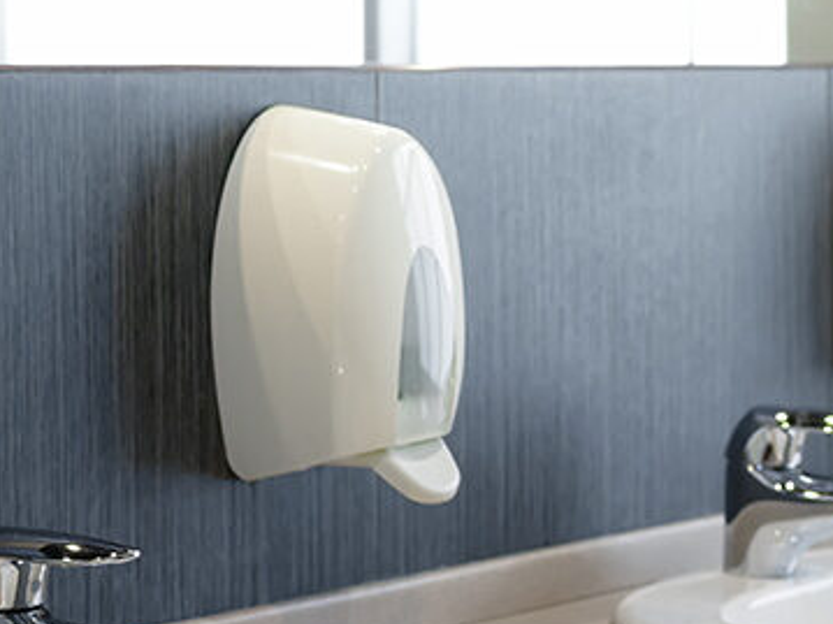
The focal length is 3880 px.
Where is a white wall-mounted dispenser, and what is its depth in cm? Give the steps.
Pixel: (337, 302)
Edge pixels: (314, 112), (356, 465)
Size in pixels = sqrt((356 - 314)**2 + (465 - 112)**2) = 355 px
Actual size ~ 21.9 cm
Depth = focal length * actual size / size in pixels = 3880 * 21.9 / 355 = 239.4 cm
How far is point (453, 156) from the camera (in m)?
2.585
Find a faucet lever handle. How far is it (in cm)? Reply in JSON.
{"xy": [790, 434], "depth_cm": 266.1}
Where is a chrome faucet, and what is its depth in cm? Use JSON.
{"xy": [797, 492], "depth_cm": 264.2}
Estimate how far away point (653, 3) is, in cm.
282.2
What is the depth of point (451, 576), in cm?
259.9
